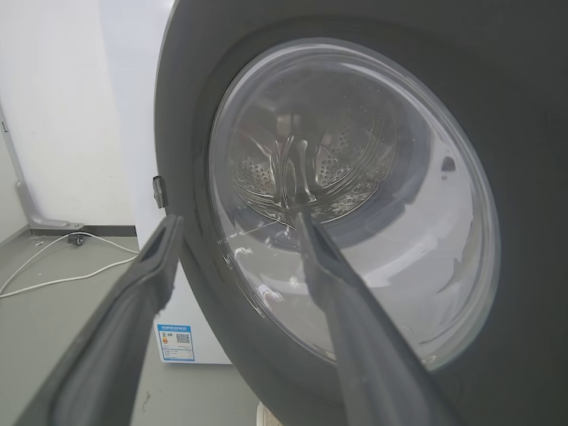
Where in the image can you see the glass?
[353,194]

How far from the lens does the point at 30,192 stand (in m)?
0.993

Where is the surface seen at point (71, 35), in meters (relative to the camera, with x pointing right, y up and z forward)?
(-0.650, 0.551, 0.785)

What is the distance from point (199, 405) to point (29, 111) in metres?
1.060

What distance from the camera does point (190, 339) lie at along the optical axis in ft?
1.931

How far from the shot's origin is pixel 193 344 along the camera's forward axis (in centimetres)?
59.4

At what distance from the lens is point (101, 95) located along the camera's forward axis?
2.861 ft

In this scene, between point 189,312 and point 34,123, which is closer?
point 189,312

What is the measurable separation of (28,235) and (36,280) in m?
0.303

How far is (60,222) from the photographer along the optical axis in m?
1.039

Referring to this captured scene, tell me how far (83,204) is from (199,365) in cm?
80.3

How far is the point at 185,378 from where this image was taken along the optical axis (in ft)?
2.041

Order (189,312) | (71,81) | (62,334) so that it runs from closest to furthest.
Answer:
(189,312), (62,334), (71,81)

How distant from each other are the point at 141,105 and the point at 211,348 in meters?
0.493

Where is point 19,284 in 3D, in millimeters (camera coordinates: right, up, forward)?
(-857, -238, 832)

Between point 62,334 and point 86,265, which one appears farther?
point 86,265

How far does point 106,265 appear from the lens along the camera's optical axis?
955 mm

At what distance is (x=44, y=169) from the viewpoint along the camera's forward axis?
96.1 cm
